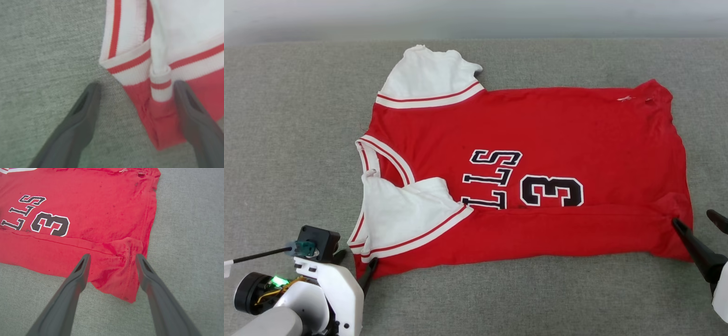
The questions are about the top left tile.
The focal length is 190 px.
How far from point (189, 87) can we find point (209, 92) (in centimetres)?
1.3

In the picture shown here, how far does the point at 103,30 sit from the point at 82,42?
13mm

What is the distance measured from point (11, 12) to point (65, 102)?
57mm

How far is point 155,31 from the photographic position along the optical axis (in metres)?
0.092

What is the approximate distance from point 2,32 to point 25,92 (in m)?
0.034

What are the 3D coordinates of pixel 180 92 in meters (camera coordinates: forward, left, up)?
(0.087, -0.033, -0.004)

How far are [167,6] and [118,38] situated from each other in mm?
31

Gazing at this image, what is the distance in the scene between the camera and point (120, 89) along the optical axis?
98 mm

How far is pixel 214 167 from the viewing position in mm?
58

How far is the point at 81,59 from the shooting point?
102 millimetres

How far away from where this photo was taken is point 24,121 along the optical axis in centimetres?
10.5

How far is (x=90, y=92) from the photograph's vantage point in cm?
9.4

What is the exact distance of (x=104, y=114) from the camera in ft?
0.325

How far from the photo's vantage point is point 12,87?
10.6 cm

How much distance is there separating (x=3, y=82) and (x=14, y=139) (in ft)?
0.097

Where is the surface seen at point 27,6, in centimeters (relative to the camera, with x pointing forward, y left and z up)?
(10.8, 4.5, 4.2)

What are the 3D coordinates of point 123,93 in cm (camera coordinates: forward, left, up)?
(9.8, -0.6, -0.5)

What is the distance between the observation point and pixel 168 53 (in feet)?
0.313
